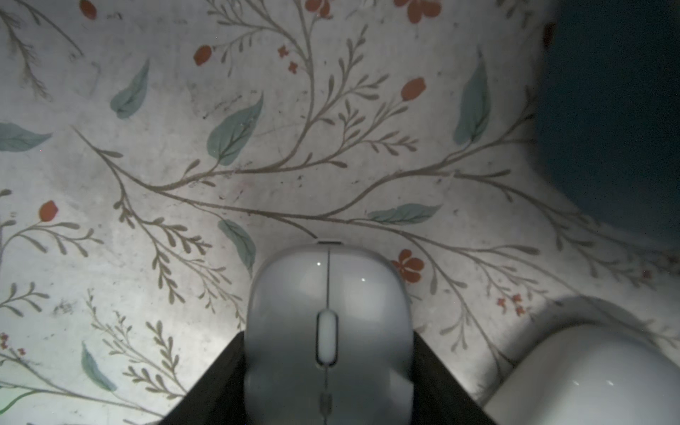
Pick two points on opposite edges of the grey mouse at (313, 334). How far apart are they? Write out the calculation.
True span ≈ 5.3 cm
Edges: (245, 334), (412, 334)
Span in the image = 412 - 245 = 167 px
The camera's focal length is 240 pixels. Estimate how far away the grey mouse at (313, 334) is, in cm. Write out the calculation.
Depth = focal length × true span / span in the image = 240 × 5.3 / 167 = 7.6 cm
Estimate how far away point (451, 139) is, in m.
0.09
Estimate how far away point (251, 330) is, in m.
0.07
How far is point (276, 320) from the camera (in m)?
0.07
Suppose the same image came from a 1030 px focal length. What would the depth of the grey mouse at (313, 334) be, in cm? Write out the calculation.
Depth = focal length × true span / span in the image = 1030 × 5.3 / 167 = 32.7 cm
